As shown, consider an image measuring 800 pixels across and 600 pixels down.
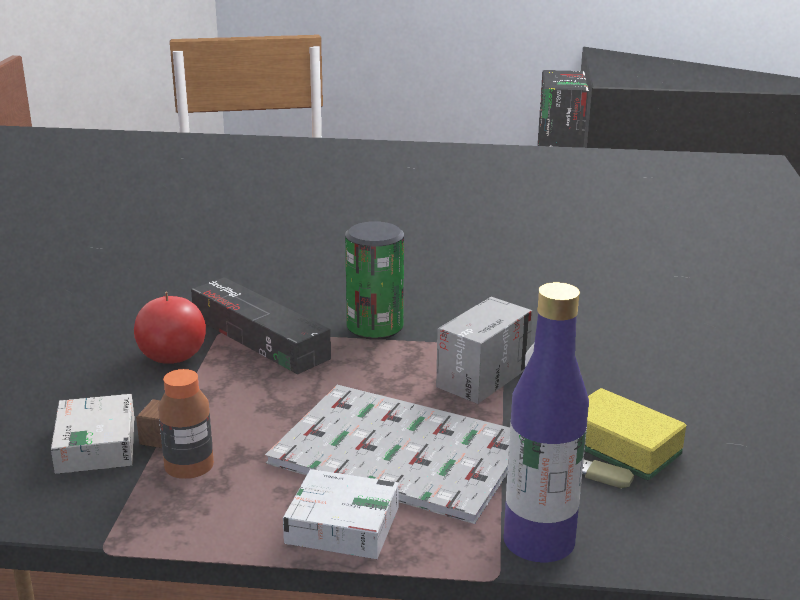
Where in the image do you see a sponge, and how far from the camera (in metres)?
[632, 434], 0.969 metres

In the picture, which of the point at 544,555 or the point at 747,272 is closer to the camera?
the point at 544,555

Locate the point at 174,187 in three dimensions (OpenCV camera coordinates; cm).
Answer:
(-35.6, -17.8, 166.2)

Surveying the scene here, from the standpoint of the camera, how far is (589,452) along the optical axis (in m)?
0.999

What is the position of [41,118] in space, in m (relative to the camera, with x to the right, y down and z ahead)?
(-1.307, -0.662, 3.838)

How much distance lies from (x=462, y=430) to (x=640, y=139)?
225.5 centimetres

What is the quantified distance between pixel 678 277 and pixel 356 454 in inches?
23.02

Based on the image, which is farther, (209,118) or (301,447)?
(209,118)

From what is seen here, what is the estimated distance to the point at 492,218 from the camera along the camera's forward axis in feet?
5.087

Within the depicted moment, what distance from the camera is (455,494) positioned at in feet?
3.031

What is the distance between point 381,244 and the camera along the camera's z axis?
3.775ft

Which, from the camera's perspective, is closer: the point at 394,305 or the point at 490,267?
the point at 394,305

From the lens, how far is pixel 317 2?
13.443 ft

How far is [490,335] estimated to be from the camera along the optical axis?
3.487 feet

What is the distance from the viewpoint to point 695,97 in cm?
302.3

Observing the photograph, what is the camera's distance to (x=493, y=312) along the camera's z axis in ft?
3.641

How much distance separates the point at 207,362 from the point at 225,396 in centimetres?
7.8

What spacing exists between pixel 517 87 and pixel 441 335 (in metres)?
2.785

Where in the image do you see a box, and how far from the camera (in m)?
(93,434), 0.974 m
